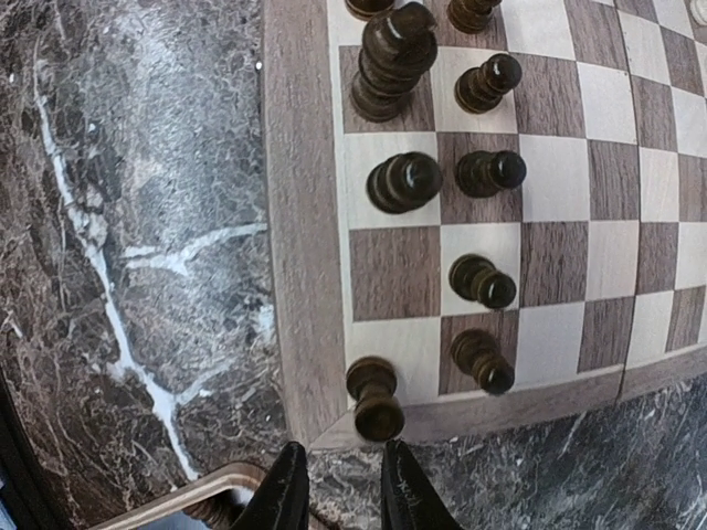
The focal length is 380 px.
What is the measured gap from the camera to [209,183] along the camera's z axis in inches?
5.50

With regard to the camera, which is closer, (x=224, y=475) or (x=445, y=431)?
(x=445, y=431)

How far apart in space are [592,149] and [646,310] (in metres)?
0.074

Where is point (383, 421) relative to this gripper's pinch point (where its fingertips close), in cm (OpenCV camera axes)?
(1.1, -0.9, 0.4)

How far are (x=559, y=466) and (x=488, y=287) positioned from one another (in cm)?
15.1

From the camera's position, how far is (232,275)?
14.6 centimetres

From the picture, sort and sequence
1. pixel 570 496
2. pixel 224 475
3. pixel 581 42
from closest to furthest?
pixel 581 42, pixel 224 475, pixel 570 496

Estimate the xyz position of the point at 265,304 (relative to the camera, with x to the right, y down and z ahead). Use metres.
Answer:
(-0.031, 0.015, 0.148)

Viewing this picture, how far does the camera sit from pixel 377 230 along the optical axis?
11.9 centimetres

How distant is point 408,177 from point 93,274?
144mm

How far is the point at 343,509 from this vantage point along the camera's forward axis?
16.7 centimetres

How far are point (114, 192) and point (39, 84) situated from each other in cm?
7.7

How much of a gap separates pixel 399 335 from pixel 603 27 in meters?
0.149

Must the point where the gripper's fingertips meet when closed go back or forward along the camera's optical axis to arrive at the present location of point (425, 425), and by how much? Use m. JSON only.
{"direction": "forward", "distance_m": 0.038}

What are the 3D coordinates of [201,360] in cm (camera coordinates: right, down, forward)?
(-6.1, 4.0, 15.1)

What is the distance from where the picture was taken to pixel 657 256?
0.402ft

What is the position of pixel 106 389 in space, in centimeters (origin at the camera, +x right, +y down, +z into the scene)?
(-11.5, 6.0, 15.3)

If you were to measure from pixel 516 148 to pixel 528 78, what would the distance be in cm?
2.7

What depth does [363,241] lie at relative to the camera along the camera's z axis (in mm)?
120

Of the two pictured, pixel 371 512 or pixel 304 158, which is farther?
pixel 371 512

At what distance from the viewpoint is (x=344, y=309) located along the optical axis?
0.124m

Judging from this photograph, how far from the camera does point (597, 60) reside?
4.30 inches

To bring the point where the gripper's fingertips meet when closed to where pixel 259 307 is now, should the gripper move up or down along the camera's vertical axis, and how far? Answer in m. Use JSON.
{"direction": "up", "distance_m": 0.035}

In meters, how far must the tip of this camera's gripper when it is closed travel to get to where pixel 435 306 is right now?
0.058

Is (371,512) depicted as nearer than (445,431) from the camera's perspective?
No

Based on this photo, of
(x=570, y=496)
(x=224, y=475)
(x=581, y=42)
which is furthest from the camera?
(x=570, y=496)

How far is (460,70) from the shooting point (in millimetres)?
111
